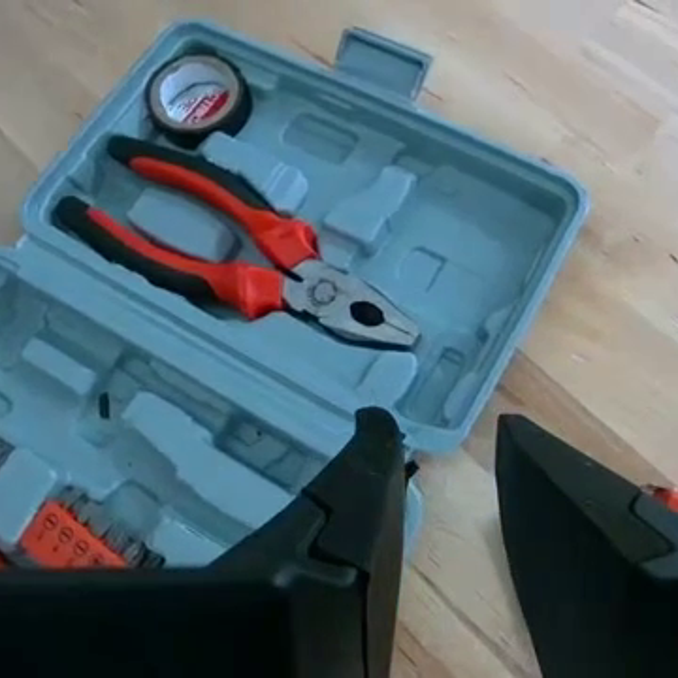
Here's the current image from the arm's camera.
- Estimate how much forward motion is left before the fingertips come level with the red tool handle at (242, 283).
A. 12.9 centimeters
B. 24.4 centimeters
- A. 12.9 centimeters
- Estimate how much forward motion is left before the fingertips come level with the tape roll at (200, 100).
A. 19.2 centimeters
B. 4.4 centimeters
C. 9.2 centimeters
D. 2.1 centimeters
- A. 19.2 centimeters
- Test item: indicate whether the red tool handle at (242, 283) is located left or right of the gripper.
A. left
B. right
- A. left
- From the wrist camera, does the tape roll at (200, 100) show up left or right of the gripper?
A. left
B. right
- A. left
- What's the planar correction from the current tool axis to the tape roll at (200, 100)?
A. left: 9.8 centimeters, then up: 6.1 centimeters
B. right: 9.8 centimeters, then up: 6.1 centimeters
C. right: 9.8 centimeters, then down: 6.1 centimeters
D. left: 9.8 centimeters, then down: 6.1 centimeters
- A. left: 9.8 centimeters, then up: 6.1 centimeters
